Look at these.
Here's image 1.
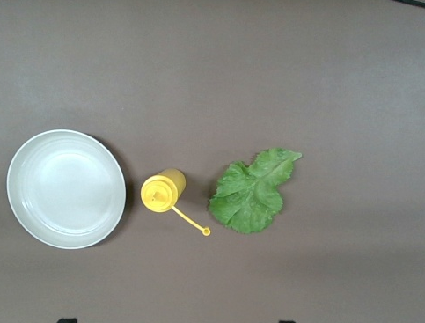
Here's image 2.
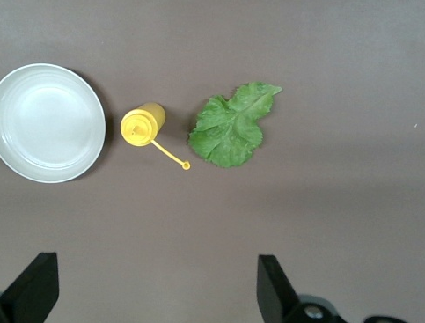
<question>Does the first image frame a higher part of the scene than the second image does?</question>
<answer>yes</answer>
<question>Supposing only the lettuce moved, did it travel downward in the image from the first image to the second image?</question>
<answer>no</answer>
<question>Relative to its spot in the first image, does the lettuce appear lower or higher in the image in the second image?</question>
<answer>higher</answer>
